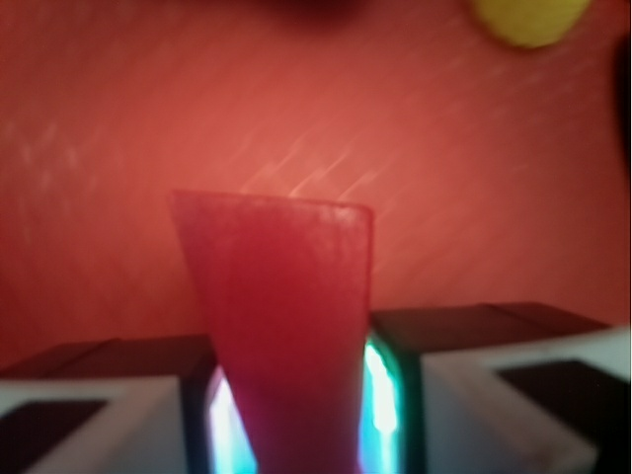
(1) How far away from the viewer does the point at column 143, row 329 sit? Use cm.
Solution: About 7.3 centimeters
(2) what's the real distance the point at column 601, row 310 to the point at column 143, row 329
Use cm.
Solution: About 12.0 centimeters
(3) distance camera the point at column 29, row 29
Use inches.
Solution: About 2.8 inches
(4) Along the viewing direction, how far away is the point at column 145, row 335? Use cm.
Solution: About 7.3 centimeters
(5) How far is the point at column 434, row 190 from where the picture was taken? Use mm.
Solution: About 79 millimeters
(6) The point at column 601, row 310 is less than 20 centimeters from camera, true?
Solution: Yes
